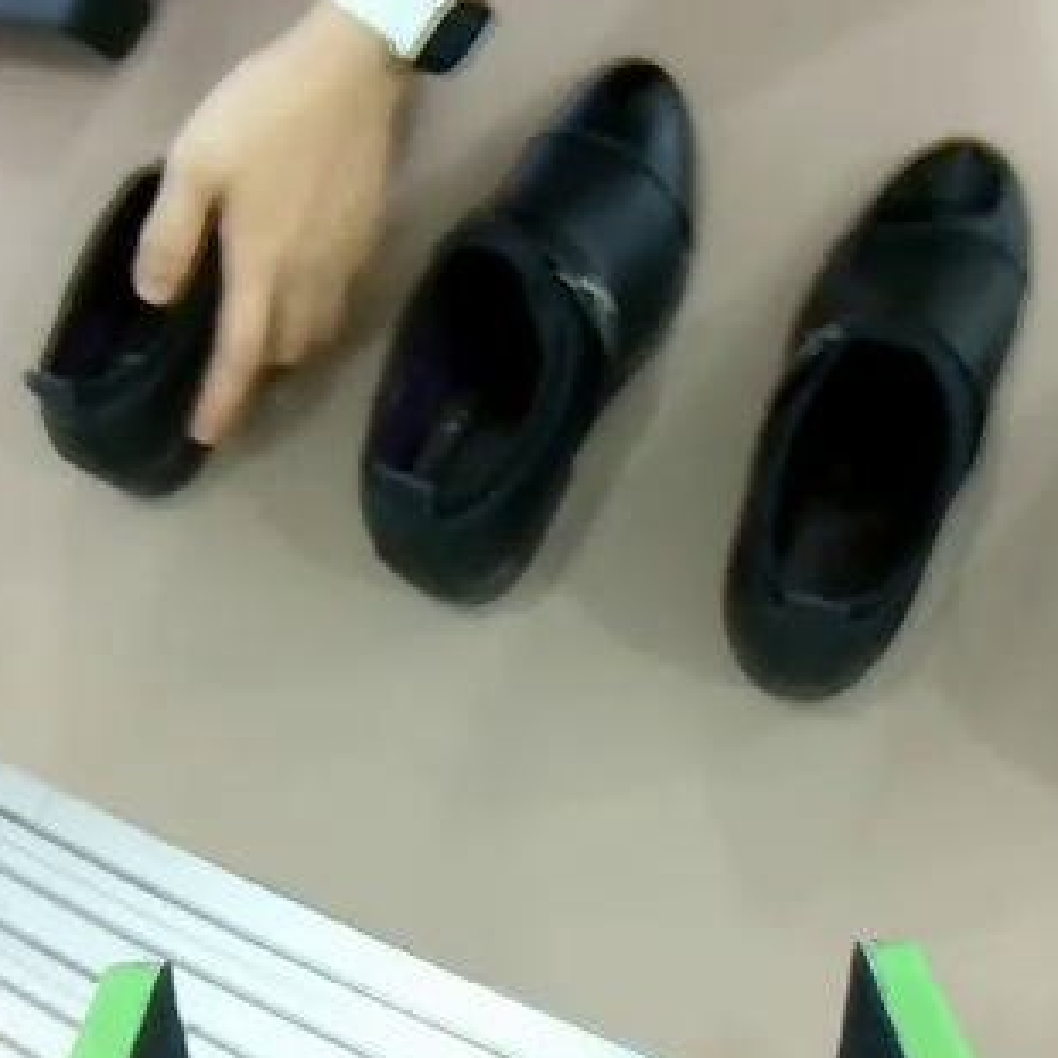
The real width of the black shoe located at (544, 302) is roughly 9.1 centimeters.
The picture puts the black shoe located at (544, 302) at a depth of 45.5 centimeters.
